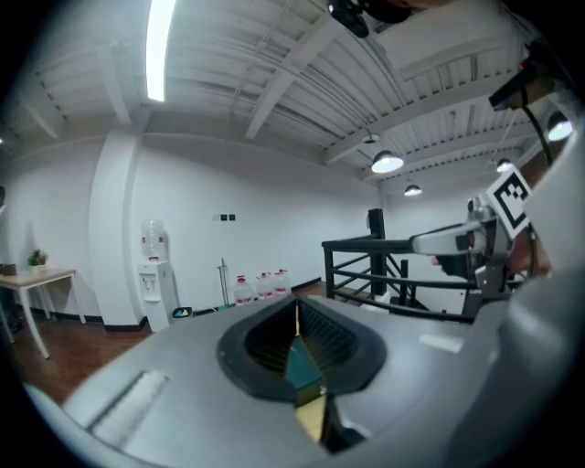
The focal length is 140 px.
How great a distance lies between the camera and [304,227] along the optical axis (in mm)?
2169

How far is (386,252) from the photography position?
626 millimetres

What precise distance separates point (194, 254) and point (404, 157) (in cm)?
433.4

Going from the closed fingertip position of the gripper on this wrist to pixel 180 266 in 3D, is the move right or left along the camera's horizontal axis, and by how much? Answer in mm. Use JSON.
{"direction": "left", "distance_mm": 1224}

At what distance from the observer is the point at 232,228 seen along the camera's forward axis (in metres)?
1.57

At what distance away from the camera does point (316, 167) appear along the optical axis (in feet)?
7.79

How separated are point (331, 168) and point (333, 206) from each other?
2.599 ft

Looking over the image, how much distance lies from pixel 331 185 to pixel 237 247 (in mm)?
2055

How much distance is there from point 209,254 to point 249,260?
48.6 cm

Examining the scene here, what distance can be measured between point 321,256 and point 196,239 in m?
1.88

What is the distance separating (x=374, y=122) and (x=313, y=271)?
2.57 meters

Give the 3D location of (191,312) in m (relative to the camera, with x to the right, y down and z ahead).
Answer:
(-0.981, 0.753, 1.035)

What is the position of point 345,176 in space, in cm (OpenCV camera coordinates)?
(113.3, -126.9, 287.0)

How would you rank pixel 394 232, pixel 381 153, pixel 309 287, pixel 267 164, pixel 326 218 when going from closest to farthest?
pixel 381 153
pixel 267 164
pixel 309 287
pixel 326 218
pixel 394 232

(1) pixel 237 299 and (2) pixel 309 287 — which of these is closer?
(1) pixel 237 299

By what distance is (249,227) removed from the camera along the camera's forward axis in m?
1.69

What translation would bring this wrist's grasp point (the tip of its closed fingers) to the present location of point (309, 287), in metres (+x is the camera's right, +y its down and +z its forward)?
(0.233, 0.815, 2.015)

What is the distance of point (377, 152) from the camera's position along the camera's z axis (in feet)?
8.06

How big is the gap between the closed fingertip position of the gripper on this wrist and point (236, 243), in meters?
1.64

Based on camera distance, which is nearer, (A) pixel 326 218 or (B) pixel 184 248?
(B) pixel 184 248

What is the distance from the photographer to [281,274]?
1.77 meters

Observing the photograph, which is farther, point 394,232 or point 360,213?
point 394,232

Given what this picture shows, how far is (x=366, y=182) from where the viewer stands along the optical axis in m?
3.50

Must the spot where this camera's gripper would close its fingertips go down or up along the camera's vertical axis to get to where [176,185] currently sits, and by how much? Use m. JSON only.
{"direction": "up", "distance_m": 0.584}

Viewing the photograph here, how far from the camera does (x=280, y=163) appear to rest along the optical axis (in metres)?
1.96

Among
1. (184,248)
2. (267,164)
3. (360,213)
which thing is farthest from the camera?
(360,213)

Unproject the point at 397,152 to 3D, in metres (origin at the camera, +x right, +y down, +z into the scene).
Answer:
(2.267, -1.798, 2.379)
